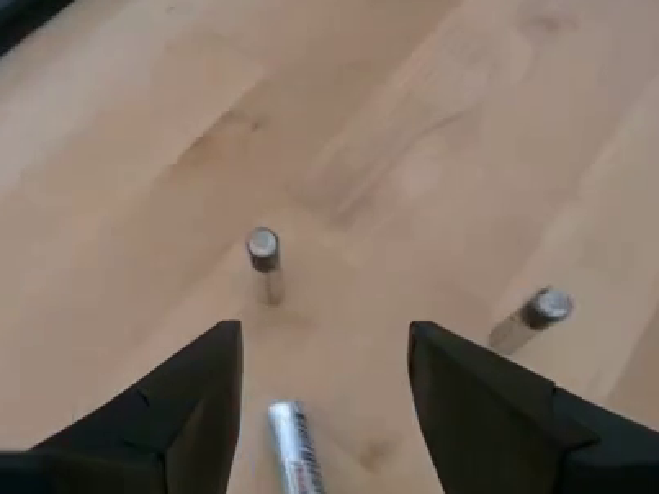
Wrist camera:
Seen from the camera, the spot at (326,467) lies at a depth of 0.184 m.
Measured from the camera, the closer of the spot at (77,380) and the spot at (322,92) is the spot at (77,380).
The spot at (193,460) is at a depth of 0.067 m.
The spot at (573,359) sits 0.205 m from the camera.
